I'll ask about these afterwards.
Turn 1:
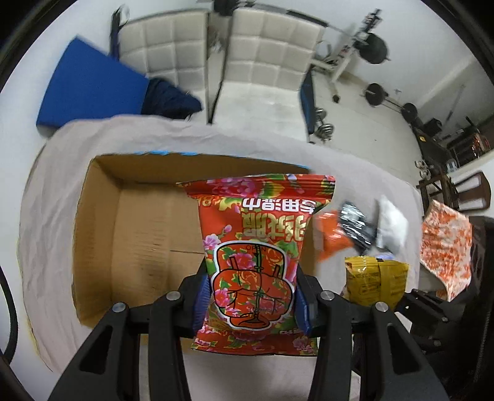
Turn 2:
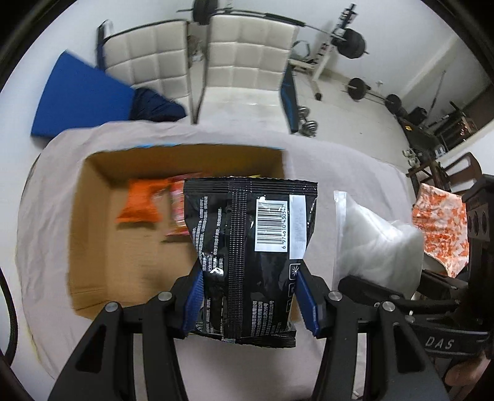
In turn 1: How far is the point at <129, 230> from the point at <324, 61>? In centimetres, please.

224 cm

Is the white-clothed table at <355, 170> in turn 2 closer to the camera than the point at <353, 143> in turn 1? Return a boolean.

true

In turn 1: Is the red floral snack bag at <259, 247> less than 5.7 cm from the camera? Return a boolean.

false

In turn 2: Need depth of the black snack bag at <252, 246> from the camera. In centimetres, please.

10 cm

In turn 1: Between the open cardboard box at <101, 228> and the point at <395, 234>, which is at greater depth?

the point at <395, 234>

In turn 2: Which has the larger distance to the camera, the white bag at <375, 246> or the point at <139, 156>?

the point at <139, 156>

